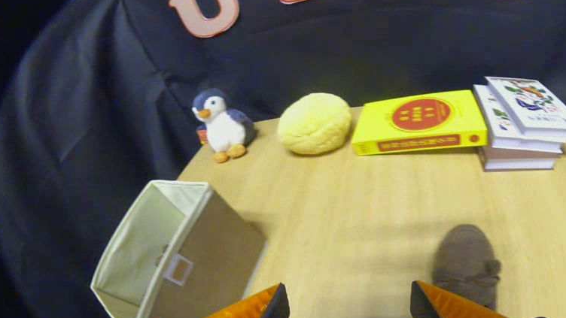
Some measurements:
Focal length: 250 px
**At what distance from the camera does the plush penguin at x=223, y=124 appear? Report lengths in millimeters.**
approximately 671 millimeters

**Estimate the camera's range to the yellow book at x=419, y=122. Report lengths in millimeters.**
approximately 421 millimeters

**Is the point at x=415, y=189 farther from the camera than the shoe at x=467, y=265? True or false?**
true

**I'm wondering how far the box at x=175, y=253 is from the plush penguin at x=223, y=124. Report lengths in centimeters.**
approximately 47.7 centimeters

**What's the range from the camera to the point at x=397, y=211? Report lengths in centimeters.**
approximately 35.3 centimeters

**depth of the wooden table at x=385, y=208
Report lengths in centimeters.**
approximately 36.9 centimeters

